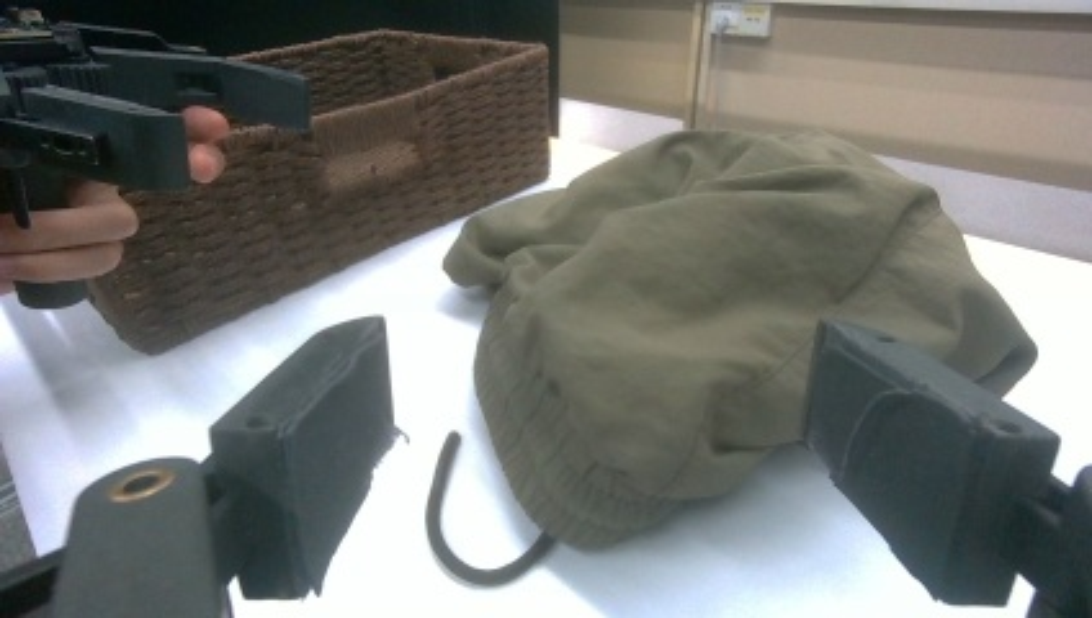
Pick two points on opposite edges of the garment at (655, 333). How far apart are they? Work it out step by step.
Actual size ≈ 20.9 cm
Opposite edges: (480, 400), (952, 220)
Size in the image = sqrt((952 - 480)^2 + (400 - 220)^2) = 505 px
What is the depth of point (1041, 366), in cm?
30.7
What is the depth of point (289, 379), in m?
0.074
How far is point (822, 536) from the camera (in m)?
0.228
